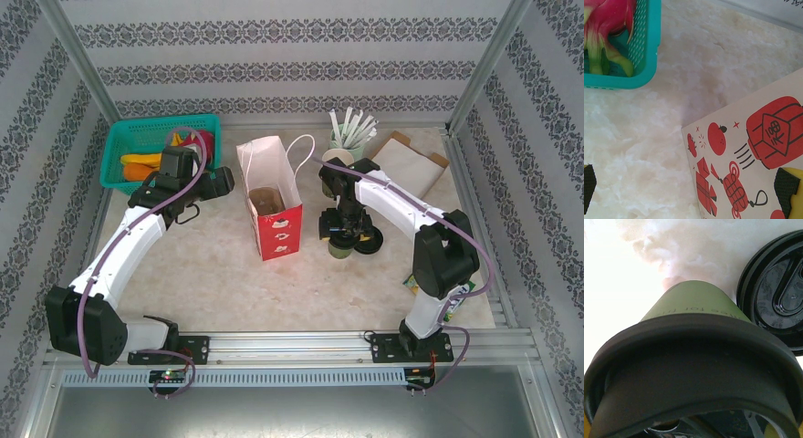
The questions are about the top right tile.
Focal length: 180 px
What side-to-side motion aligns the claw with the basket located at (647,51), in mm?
left 46 mm
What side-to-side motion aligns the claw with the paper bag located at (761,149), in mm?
right 65 mm
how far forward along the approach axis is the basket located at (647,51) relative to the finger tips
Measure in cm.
15.9 cm
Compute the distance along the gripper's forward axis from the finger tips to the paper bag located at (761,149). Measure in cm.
5.5 cm
